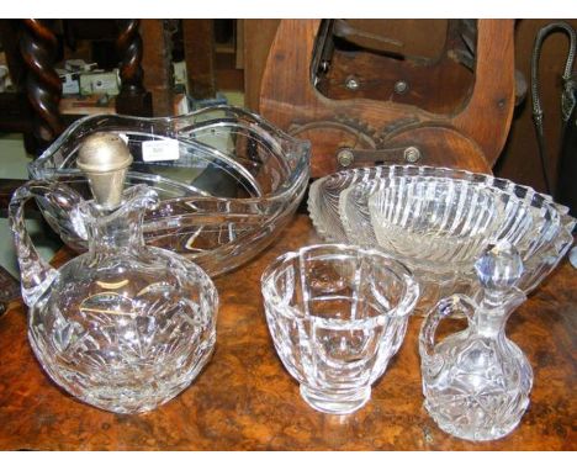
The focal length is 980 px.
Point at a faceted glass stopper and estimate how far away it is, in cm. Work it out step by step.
Position in the image: (499, 266)
Edge pixels: (487, 289), (512, 244)
Apparent span = sqrt((512 - 487)^2 + (289 - 244)^2) = 51 px
True span: about 3.9 cm
Distance = focal length * true span / apparent span = 980 * 3.9 / 51 = 74.9 cm
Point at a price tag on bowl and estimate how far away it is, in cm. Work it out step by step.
Position in the image: (160, 151)
Edge pixels: (142, 151), (178, 149)
Apparent span = sqrt((178 - 142)^2 + (151 - 149)^2) = 36 px
True span: about 3.8 cm
Distance = focal length * true span / apparent span = 980 * 3.8 / 36 = 103.4 cm
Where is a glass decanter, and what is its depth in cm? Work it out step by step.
Position in the image: (114, 294)
Edge pixels: (84, 143), (148, 409)
Apparent span = sqrt((148 - 84)^2 + (409 - 143)^2) = 274 px
True span: about 22.7 cm
Distance = focal length * true span / apparent span = 980 * 22.7 / 274 = 81.2 cm
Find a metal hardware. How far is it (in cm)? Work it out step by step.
Position in the image: (379, 155)
Edge pixels: (337, 157), (422, 154)
Apparent span = sqrt((422 - 337)^2 + (157 - 154)^2) = 85 px
True span: about 9.0 cm
Distance = focal length * true span / apparent span = 980 * 9.0 / 85 = 103.8 cm
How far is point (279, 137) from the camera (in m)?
1.036
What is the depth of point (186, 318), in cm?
82.9
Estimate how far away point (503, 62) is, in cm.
101.6
